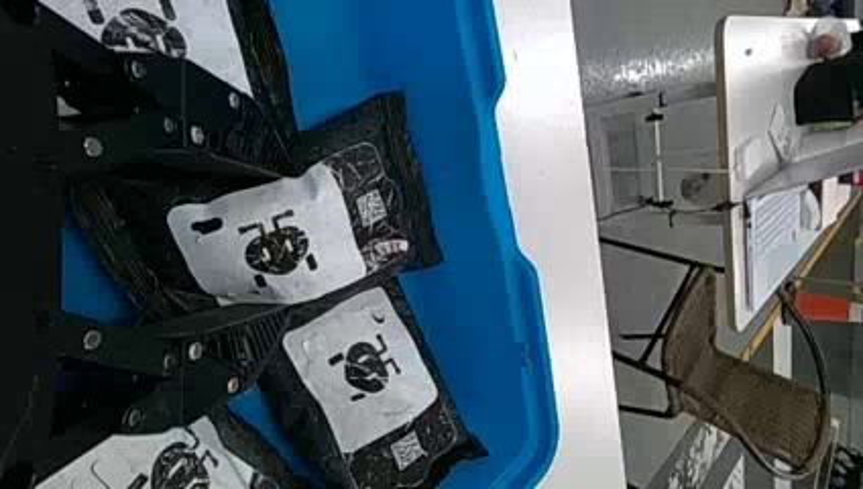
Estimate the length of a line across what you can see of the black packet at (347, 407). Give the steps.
Actual size ~ 7.8 cm
Edges: (289, 438), (435, 362)
Size in the image = sqrt((435 - 289)**2 + (438 - 362)**2) = 165 px
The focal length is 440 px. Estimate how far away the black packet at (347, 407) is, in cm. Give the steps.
Depth = focal length * actual size / size in the image = 440 * 7.8 / 165 = 20.8 cm
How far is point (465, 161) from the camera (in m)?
0.213
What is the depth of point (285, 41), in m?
0.206
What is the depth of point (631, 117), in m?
1.929
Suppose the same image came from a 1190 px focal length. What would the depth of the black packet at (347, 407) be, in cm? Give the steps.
Depth = focal length * actual size / size in the image = 1190 * 7.8 / 165 = 56.3 cm
